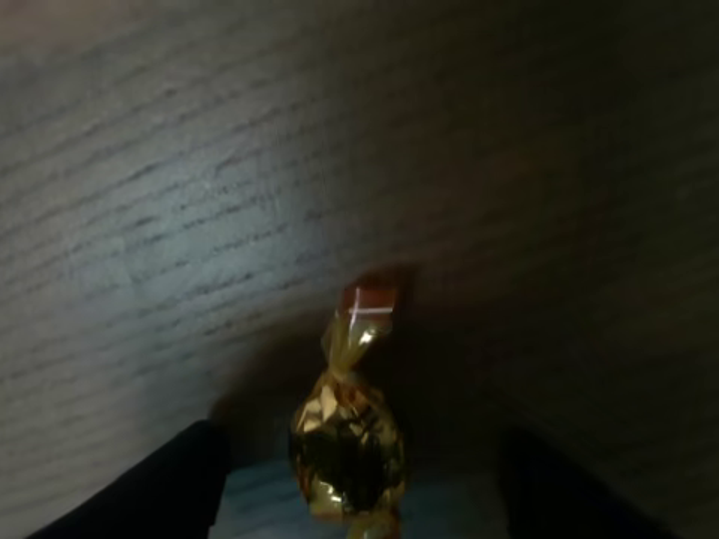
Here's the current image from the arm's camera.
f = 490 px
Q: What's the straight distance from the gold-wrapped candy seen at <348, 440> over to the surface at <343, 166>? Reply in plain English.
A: About 47 millimetres.
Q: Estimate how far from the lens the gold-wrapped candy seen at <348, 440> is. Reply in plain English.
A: Roughly 84 millimetres.
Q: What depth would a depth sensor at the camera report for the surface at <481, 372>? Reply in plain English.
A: Its depth is about 93 millimetres.
